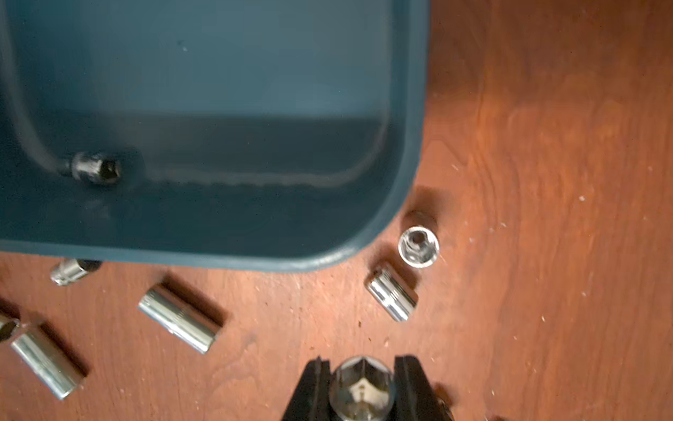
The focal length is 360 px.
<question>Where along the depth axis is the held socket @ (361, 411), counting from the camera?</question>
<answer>3.2 in.</answer>
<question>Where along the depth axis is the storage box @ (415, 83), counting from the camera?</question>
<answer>4.2 in.</answer>
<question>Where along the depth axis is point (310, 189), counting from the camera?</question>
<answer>7.4 in.</answer>
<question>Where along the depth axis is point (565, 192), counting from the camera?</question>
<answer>6.5 in.</answer>
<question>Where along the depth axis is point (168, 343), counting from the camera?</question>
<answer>9.9 in.</answer>
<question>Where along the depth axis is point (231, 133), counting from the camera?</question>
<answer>7.6 in.</answer>
